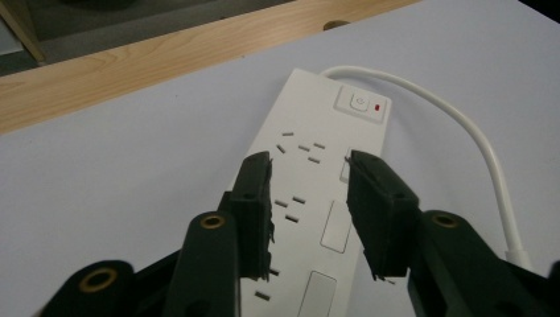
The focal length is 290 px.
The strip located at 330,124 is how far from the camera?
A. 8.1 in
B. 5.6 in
A

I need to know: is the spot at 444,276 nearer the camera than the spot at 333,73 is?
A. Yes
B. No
A

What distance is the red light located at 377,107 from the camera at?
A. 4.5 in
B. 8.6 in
B

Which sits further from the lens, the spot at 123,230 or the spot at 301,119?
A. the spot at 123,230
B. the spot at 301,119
B

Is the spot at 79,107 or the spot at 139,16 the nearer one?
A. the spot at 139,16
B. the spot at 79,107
B

